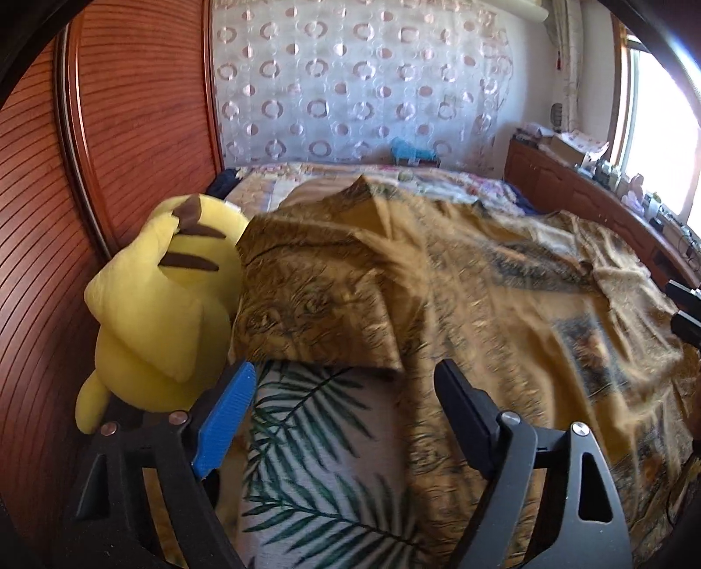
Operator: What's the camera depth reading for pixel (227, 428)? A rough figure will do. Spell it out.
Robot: Seventy-seven millimetres
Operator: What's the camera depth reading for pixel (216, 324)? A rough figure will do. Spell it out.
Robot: Three hundred twenty-two millimetres
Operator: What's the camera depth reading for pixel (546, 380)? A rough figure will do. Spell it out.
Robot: One hundred fifty millimetres
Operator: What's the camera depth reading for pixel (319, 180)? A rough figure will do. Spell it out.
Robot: Three hundred twenty-five millimetres
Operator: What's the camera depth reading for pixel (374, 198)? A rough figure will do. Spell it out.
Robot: Two hundred fifty-four millimetres
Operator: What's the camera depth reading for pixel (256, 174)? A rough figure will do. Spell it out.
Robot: One thousand nine millimetres
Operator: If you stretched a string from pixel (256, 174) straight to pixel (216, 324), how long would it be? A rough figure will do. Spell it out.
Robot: Eight hundred ninety-six millimetres
